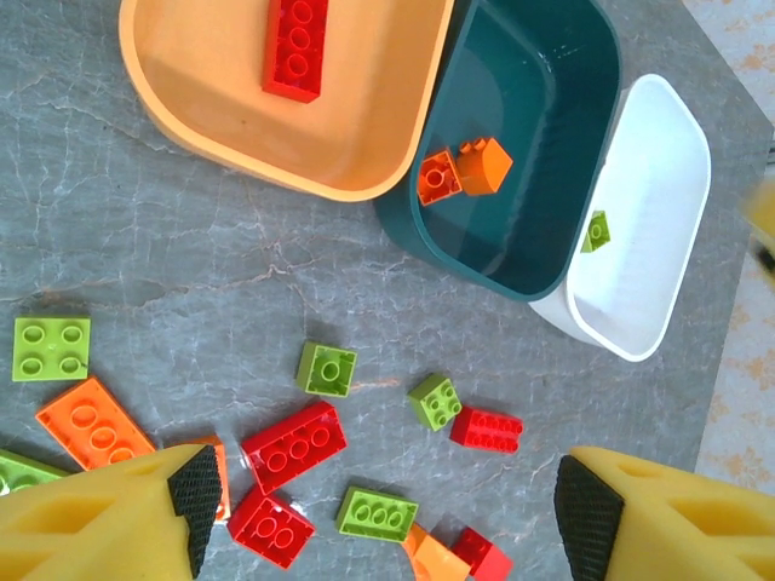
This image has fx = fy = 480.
- how far between the red lego @ (292, 447) and the orange tub @ (345, 145)
- The distance of the red lego @ (292, 447) from the orange tub @ (345, 145) is about 20.7 centimetres.
- Give me the range from the camera to the green brick @ (50, 345).
- From the viewpoint of this photo, the green brick @ (50, 345) is 23.8 centimetres away.
- wondering how long the red lego @ (292, 447) is
- In real life, the red lego @ (292, 447) is about 6.2 centimetres long.
- What gripper opening do I need for the red lego @ (292, 447)?
- Measured across, the red lego @ (292, 447) comes to 3.7 centimetres.
